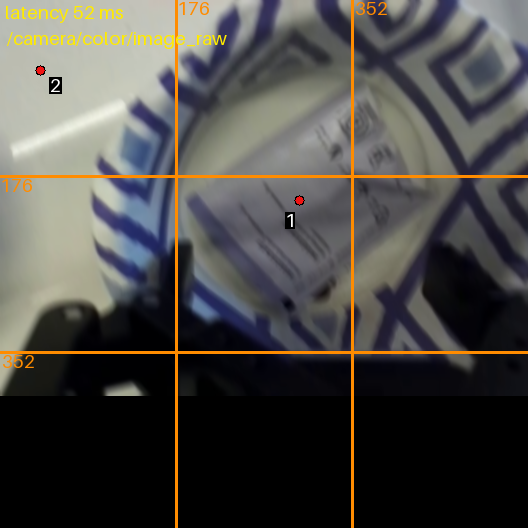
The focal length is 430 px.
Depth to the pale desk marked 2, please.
14.6 cm
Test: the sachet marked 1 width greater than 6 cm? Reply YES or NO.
YES
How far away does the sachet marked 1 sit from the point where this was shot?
16.4 cm
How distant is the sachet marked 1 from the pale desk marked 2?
10.2 cm
